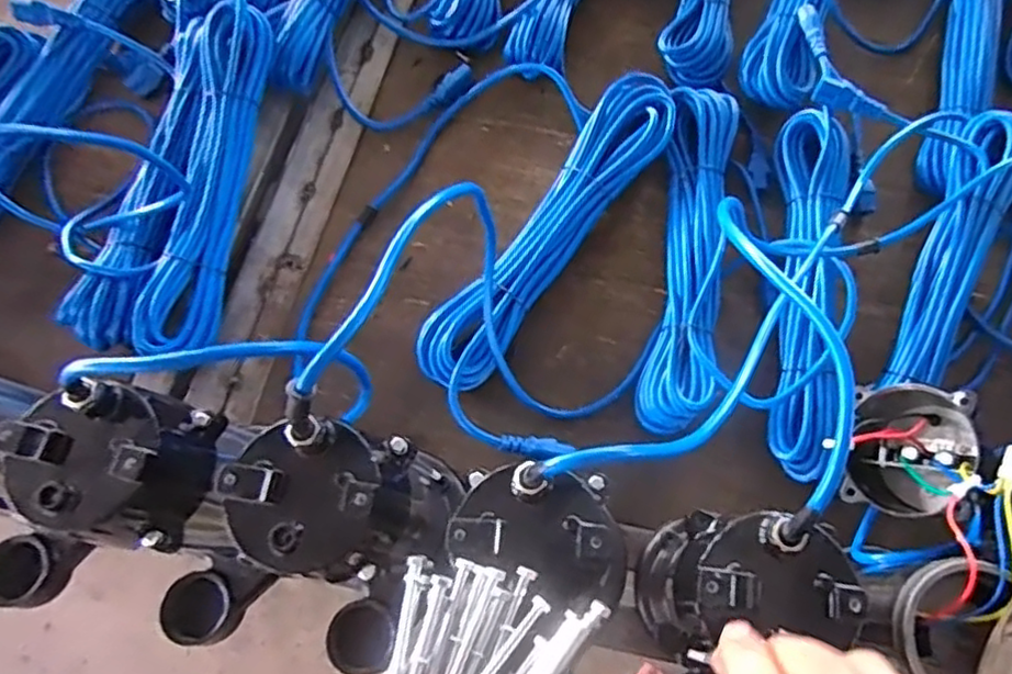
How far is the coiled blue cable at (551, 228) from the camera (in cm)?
65.4
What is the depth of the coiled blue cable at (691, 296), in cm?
64.7
